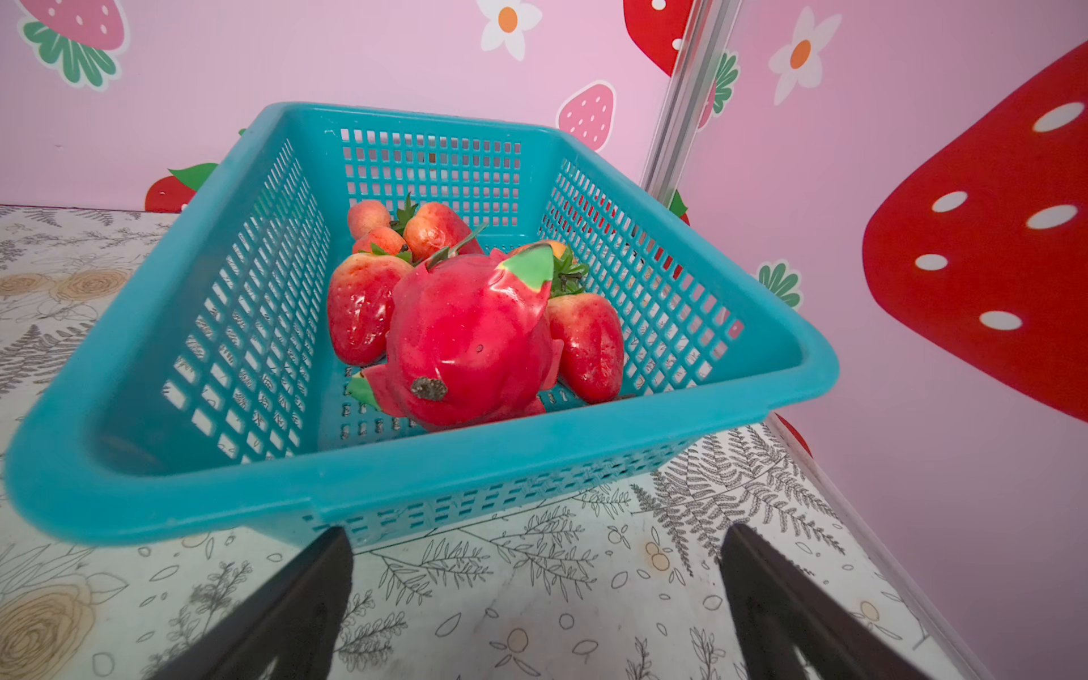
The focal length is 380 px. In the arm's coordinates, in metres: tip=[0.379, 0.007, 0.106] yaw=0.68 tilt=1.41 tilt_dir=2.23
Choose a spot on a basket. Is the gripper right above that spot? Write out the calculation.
Basket: pixel (194, 426)
Where the gripper would land: (499, 674)
Gap right in the picture ≈ -0.111 m
Gap up in the picture ≈ 0.039 m
Picture right, in the arm's axes = (cos(yaw), sin(yaw)) = (cos(0.68), sin(0.68)) = (0.778, 0.629)
Picture up, in the arm's axes = (-sin(yaw), cos(yaw)) = (-0.629, 0.778)
Move = gap right · picture right + gap up · picture up = -0.111 · (0.778, 0.629) + 0.039 · (-0.629, 0.778) = (-0.111, -0.039) m
New position = tip + move = (0.379, 0.007) + (-0.111, -0.039) = (0.268, -0.032) m
Length of the move = √((-0.111)² + (-0.039)²) = 0.118 m
Lined up (within 0.02 m)? 0.118 ≥ 0.02, so no
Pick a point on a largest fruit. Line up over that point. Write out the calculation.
Largest fruit: pixel (474, 350)
Where the gripper would land: (499, 674)
Gap right in the picture ≈ -0.024 m
Gap up in the picture ≈ 0.083 m
Picture right, in the arm's axes = (cos(yaw), sin(yaw)) = (cos(0.68), sin(0.68)) = (0.778, 0.629)
Picture up, in the arm's axes = (-sin(yaw), cos(yaw)) = (-0.629, 0.778)
Move = gap right · picture right + gap up · picture up = -0.024 · (0.778, 0.629) + 0.083 · (-0.629, 0.778) = (-0.071, 0.049) m
New position = tip + move = (0.379, 0.007) + (-0.071, 0.049) = (0.308, 0.056) m
Length of the move = √((-0.071)² + 0.049²) = 0.086 m
Lined up before the move (within 0.02 m)? 0.086 ≥ 0.02, so no
